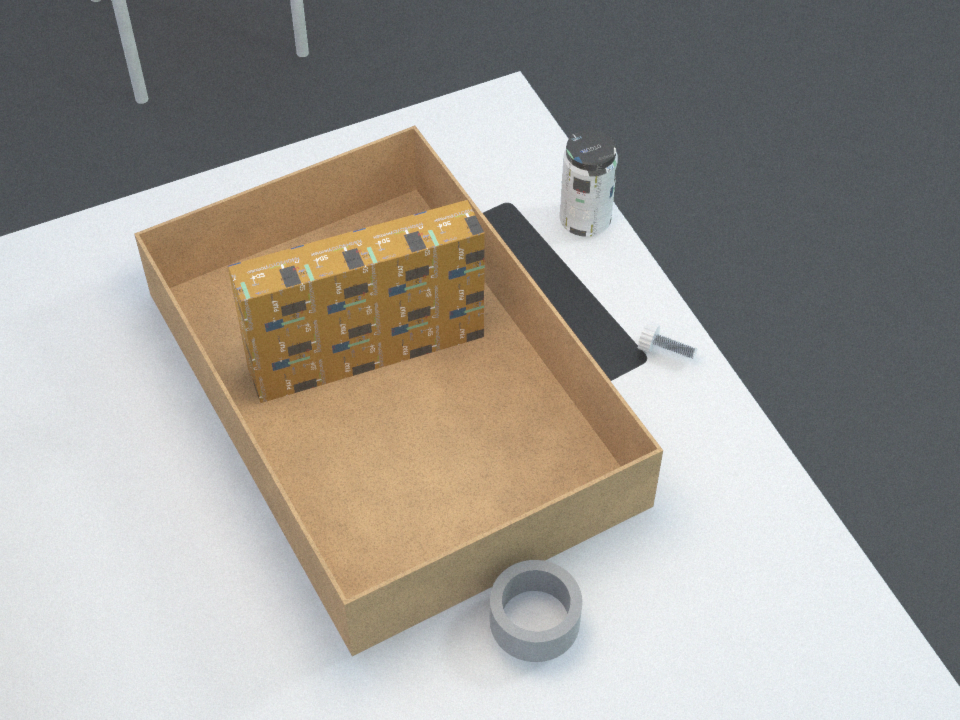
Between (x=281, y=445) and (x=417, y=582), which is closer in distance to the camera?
(x=417, y=582)

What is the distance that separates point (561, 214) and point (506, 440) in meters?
0.37

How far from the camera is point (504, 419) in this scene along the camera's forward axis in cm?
186.9

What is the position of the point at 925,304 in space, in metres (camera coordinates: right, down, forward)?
(0.888, -0.111, 3.008)

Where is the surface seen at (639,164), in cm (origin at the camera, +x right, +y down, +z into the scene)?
(34.3, -42.0, 324.3)

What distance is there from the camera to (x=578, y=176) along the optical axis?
1964mm

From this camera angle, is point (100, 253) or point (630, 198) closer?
point (100, 253)

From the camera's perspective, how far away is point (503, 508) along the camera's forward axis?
5.876ft

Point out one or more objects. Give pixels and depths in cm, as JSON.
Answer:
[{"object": "box", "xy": [361, 300], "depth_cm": 180.1}]

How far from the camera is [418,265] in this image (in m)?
1.79

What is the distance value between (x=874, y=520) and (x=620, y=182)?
93.1cm

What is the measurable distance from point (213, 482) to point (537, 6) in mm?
2051

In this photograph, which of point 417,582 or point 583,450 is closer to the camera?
point 417,582

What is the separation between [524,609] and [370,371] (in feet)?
1.26

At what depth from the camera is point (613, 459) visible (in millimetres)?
1834

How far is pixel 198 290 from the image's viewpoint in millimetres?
1995

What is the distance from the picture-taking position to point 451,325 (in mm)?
1903

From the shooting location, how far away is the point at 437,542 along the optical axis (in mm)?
1763
